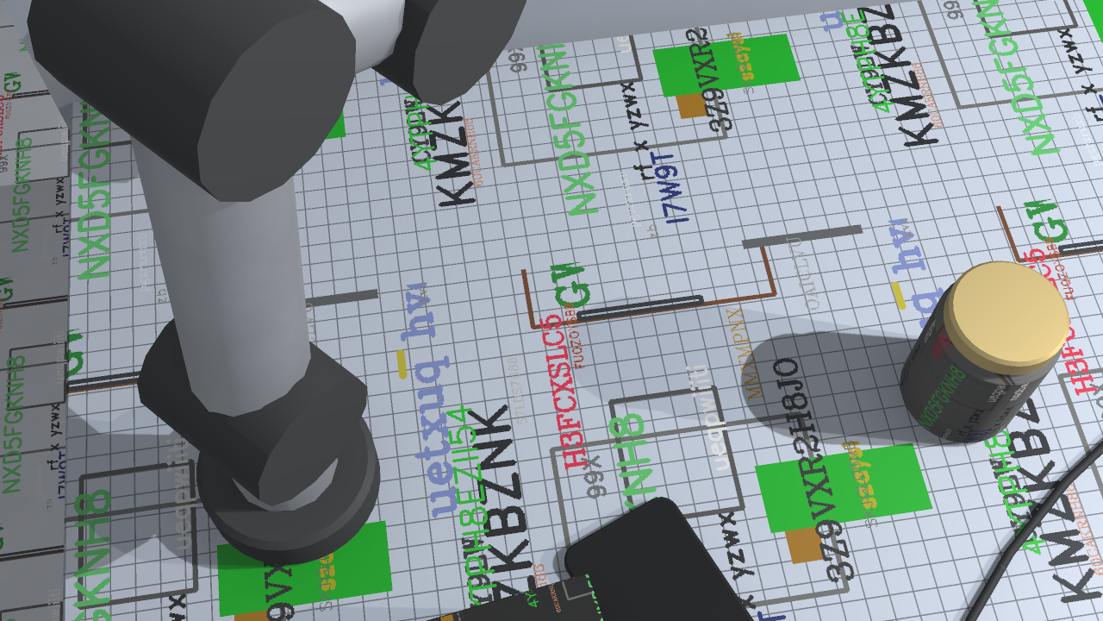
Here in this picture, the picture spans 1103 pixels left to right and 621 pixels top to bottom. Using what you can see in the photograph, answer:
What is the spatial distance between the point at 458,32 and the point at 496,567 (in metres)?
0.345

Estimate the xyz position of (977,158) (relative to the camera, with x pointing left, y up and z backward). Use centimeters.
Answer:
(-29.8, 10.6, -92.7)

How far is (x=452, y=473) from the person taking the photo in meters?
0.814

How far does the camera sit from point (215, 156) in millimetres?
463

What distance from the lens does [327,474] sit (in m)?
0.761

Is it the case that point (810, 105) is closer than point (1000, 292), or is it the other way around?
point (1000, 292)

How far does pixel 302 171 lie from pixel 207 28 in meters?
0.474

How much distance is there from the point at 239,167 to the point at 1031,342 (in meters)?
0.462

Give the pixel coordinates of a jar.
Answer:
(984, 351)

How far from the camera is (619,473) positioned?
2.671 ft

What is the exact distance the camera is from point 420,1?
54.7 cm

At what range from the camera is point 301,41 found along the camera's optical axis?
466 millimetres

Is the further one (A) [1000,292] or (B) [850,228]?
(B) [850,228]

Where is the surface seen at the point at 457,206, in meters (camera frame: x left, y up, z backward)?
(0.064, 0.071, -0.905)

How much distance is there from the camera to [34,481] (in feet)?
5.152

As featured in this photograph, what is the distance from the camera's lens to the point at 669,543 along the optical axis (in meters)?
0.785

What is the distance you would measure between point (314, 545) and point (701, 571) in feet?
0.740

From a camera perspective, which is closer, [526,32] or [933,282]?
[933,282]
